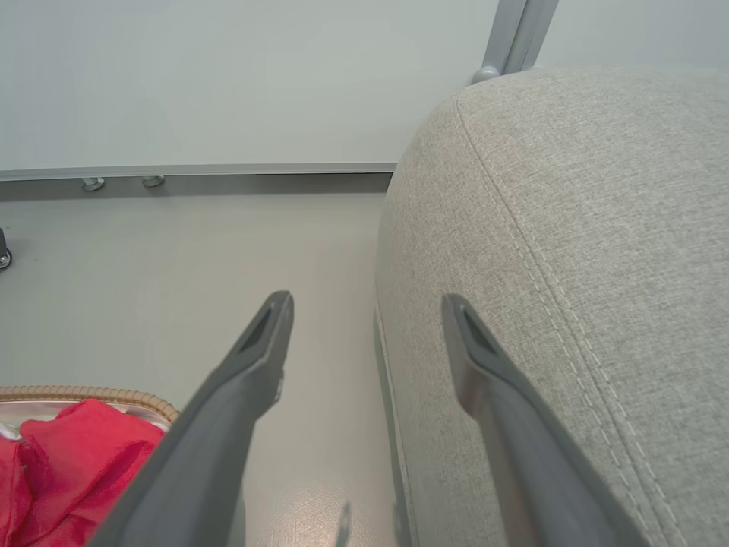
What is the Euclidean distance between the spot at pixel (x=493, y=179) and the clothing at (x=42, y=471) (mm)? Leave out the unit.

390

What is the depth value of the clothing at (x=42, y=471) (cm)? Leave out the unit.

27.1

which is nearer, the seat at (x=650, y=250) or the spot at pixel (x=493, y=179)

seat at (x=650, y=250)

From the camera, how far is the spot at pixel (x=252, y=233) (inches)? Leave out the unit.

24.5

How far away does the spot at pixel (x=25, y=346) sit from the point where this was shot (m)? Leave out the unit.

0.470

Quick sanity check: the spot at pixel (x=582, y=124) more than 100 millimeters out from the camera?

Yes.

